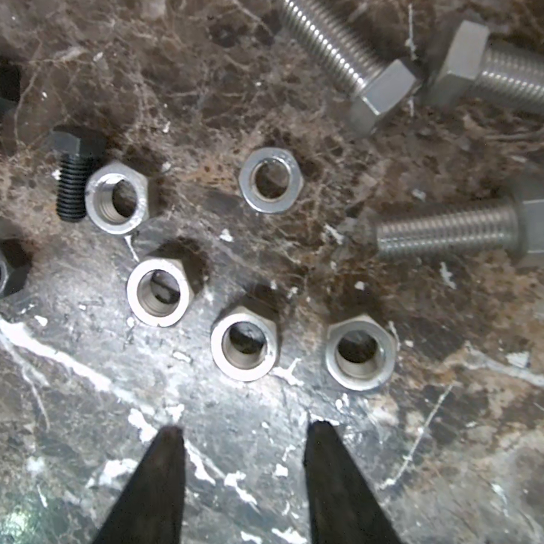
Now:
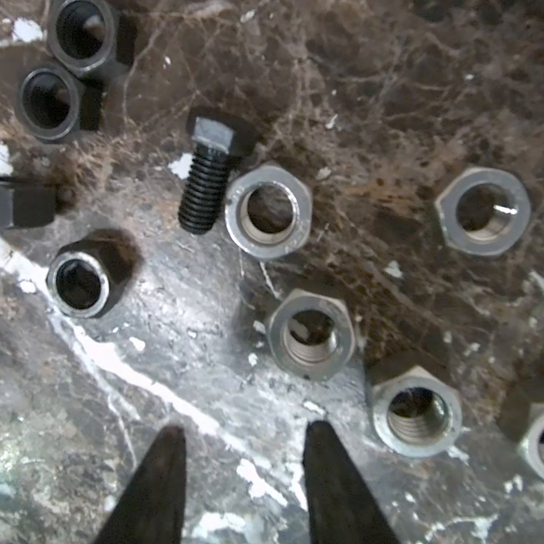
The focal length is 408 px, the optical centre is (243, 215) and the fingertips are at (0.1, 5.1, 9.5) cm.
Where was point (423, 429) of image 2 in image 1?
[255, 360]
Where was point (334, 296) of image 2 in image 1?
[174, 259]
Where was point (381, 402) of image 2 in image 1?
[217, 341]
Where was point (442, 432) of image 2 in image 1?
[261, 358]
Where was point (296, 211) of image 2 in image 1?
[139, 195]
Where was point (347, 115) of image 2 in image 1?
[177, 121]
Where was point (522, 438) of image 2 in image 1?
[325, 357]
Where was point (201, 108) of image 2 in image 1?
[70, 126]
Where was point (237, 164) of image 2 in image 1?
[97, 165]
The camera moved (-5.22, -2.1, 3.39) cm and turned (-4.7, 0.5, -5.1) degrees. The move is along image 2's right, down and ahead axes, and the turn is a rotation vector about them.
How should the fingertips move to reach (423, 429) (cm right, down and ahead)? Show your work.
In image 1: (255, 360)
Lens distortion: small
With the camera's turn undone = (255, 360) rotated by (4.7, -0.5, 5.1) degrees = (240, 324)
Shift in x = 240 − 423 = -183 px
Pixels from centre = 240 − 243 = -3 px
Depth = (focal length × move right − pixels from centre × move ahead) ÷ shift = (408 × (-5.22) − (-3) × 3.39) ÷ (-183) = (-2129.76 − (-10.17)) ÷ (-183) = -2119.59 ÷ (-183) = 11.6 cm
Right of the camera ≈ 5.1 cm
Down from the camera ≈ 5.7 cm
Offset = (right, down, depth) − fingertips = (5.1, 5.7, 11.6) − (0.1, 5.1, 9.5) = (5.0, 0.6, 2.1) cm
Between the fingers? no
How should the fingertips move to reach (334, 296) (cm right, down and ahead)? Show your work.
In image 1: (174, 259)
Lens distortion: small
With the camera's turn undone = (174, 259) rotated by (4.7, -0.5, 5.1) degrees = (169, 219)
Shift in x = 169 − 334 = -165 px
Pixels from centre = 169 − 243 = -74 px
Depth = (focal length × move right − pixels from centre × move ahead) ÷ shift = (408 × (-5.22) − (-74) × 3.39) ÷ (-165) = (-2129.76 − (-250.86)) ÷ (-165) = -1878.9 ÷ (-165) = 11.4 cm
Right of the camera ≈ 2.5 cm
Down from the camera ≈ 2.1 cm
Offset = (right, down, depth) − fingertips = (2.5, 2.1, 11.4) − (0.1, 5.1, 9.5) = (2.4, -3.0, 1.9) cm
Between the fingers? no
